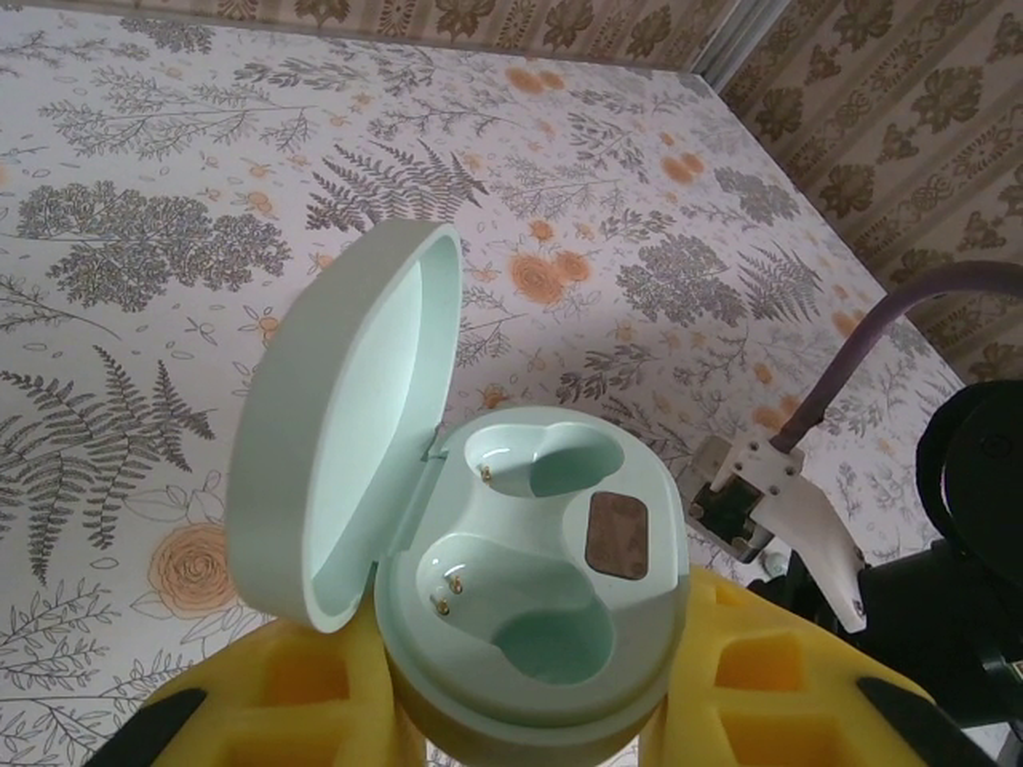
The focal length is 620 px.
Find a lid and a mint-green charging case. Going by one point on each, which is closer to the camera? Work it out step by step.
Lid: pixel (304, 523), depth ≈ 5.9 cm
Mint-green charging case: pixel (520, 539), depth ≈ 8.5 cm
Depths: 5.9 < 8.5
Closer: lid
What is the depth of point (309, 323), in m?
0.063
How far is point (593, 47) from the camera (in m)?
0.737
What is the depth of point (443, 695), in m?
0.068
